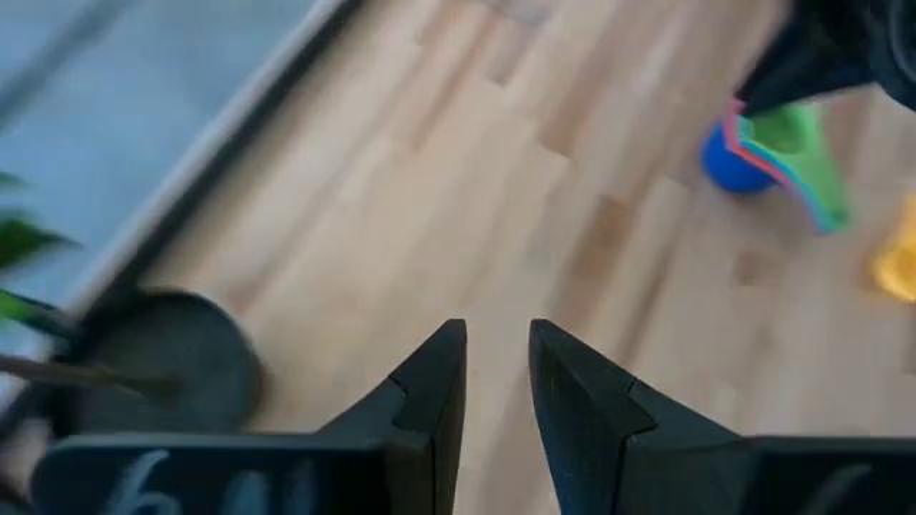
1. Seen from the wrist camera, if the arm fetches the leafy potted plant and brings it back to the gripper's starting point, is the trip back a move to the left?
No
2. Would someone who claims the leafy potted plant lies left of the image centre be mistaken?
No
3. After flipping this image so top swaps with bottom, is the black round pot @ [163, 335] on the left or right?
Left
